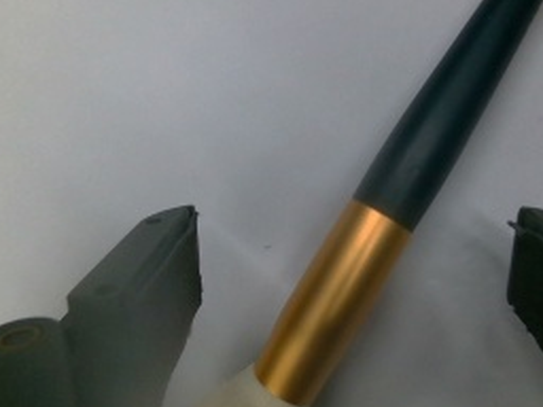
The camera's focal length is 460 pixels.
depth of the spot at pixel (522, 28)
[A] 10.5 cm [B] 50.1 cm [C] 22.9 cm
A

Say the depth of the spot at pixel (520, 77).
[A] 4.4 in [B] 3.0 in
A

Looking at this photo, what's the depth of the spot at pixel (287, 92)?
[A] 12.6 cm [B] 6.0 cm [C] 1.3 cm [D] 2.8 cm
A

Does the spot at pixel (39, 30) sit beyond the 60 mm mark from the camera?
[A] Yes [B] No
A

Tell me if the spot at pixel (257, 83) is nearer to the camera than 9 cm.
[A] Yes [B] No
B

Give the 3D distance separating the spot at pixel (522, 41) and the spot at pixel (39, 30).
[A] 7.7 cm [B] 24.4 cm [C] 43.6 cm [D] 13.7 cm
D

